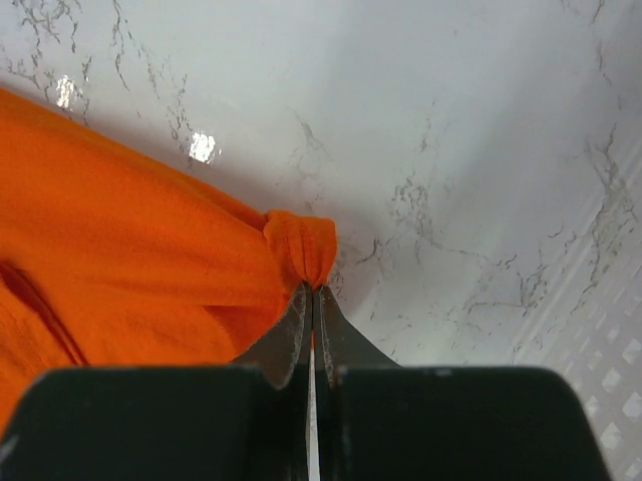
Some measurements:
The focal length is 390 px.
What depth does the camera see pixel 300,195 at? Answer in a sentence. -> Its depth is about 17.7cm.
I need to know which is nearer the camera, pixel 365,76 or pixel 277,348. Answer in a sentence. -> I'd say pixel 277,348.
Depth comparison between pixel 57,416 and pixel 225,330: which is farther? Answer in a sentence. -> That's pixel 225,330.
Need depth of pixel 594,172 from the camera. Tell me briefly. -> Estimated at 15.9cm.
